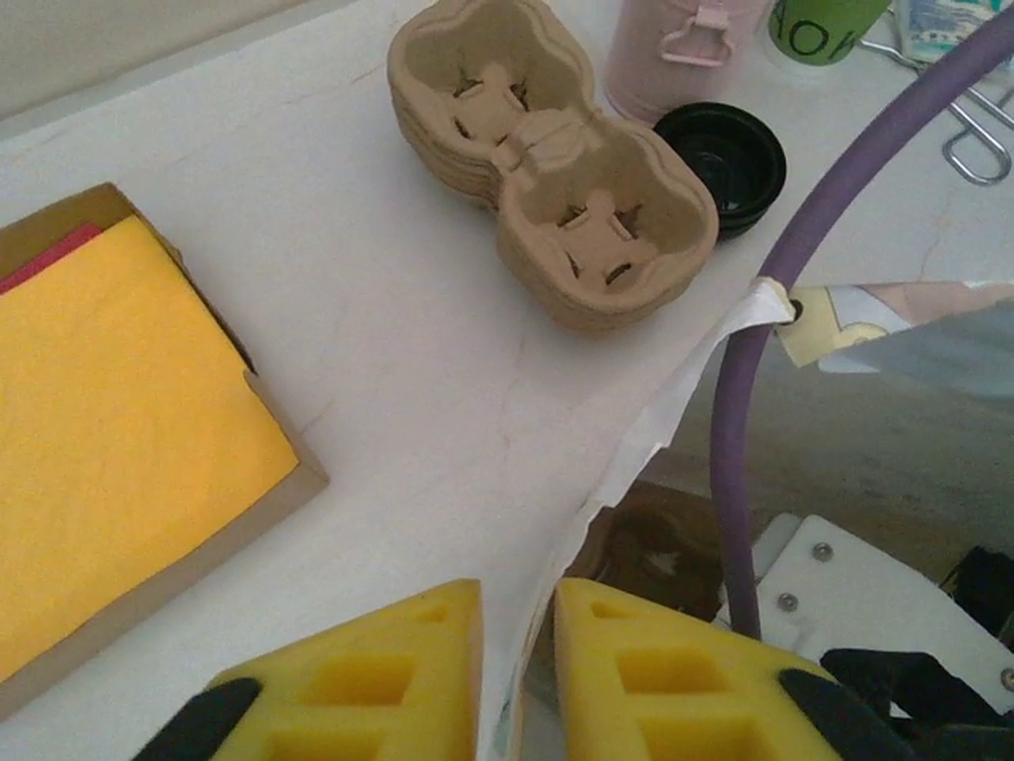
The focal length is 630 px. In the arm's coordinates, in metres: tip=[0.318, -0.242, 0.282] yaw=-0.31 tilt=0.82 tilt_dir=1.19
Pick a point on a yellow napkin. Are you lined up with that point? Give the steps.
Yellow napkin: pixel (138, 443)
Where the gripper would land if lowered straight down: (484, 617)
Offset right in the image ≈ -0.191 m
Offset up in the image ≈ 0.091 m
Image right, in the arm's axes = (cos(yaw), sin(yaw)) = (cos(-0.31), sin(-0.31)) = (0.952, -0.305)
Image up, in the arm's axes = (-sin(yaw), cos(yaw)) = (0.305, 0.952)
Move = offset right × image right + offset up × image up = -0.191 × (0.952, -0.305) + 0.091 × (0.305, 0.952) = (-0.154, 0.145) m
New position = tip + move = (0.318, -0.242) + (-0.154, 0.145) = (0.164, -0.097) m
Length of the move = √((-0.154)² + 0.145²) = 0.212 m
Lined up (within 0.02 m)? 0.212 ≥ 0.02, so no
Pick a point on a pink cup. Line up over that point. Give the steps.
Pink cup: pixel (677, 48)
Where the gripper would land if lowered straight down: (484, 617)
Offset right in the image ≈ 0.116 m
Offset up in the image ≈ 0.323 m
Image right, in the arm's axes = (cos(yaw), sin(yaw)) = (cos(-0.31), sin(-0.31)) = (0.952, -0.305)
Image up, in the arm's axes = (-sin(yaw), cos(yaw)) = (0.305, 0.952)
Move = offset right × image right + offset up × image up = 0.116 × (0.952, -0.305) + 0.323 × (0.305, 0.952) = (0.209, 0.272) m
New position = tip + move = (0.318, -0.242) + (0.209, 0.272) = (0.527, 0.030) m
Length of the move = √(0.209² + 0.272²) = 0.343 m
Lined up before the move (within 0.02 m)? 0.343 ≥ 0.02, so no
